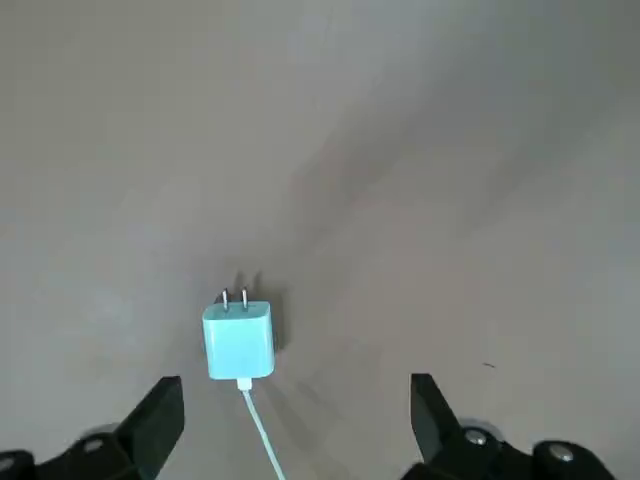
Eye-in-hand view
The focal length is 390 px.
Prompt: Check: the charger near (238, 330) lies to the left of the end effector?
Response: Yes

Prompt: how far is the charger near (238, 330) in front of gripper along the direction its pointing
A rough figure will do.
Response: 9 centimetres

